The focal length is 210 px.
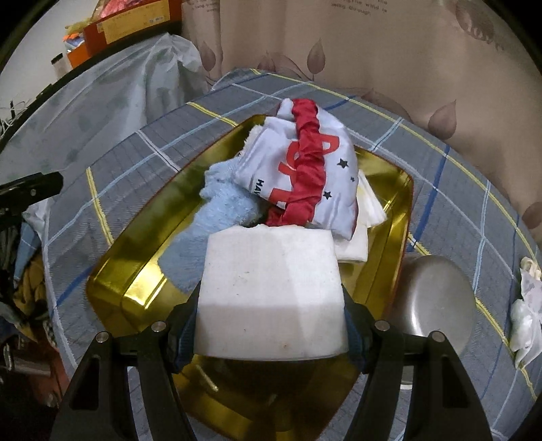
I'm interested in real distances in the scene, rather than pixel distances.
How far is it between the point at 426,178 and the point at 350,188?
0.609ft

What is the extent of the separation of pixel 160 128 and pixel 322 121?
0.866ft

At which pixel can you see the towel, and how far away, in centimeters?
(217, 214), 13.6 centimeters

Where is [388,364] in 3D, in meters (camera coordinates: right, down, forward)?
(0.039, 0.045, 0.051)

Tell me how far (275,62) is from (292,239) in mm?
508

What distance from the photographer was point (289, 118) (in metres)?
0.152

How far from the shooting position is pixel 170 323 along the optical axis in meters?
0.074

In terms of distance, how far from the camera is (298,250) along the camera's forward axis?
0.352ft

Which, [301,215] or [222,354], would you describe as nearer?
[222,354]

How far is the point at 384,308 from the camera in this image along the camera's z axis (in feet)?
0.326

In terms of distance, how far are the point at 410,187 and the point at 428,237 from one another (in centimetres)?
6.9

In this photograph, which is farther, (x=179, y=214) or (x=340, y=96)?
(x=340, y=96)

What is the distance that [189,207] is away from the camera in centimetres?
17.9

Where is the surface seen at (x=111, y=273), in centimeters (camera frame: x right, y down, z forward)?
(-12.1, 3.3, 12.3)

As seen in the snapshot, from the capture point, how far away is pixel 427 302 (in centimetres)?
10.6

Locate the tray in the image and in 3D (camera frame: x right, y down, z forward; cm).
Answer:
(136, 282), at (-11.6, 4.4, 14.9)

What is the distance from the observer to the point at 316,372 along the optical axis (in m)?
0.117

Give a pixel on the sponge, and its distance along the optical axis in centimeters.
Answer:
(273, 292), 9.4 centimeters

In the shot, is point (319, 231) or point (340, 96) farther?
point (340, 96)

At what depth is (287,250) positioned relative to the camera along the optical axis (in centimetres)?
10.7
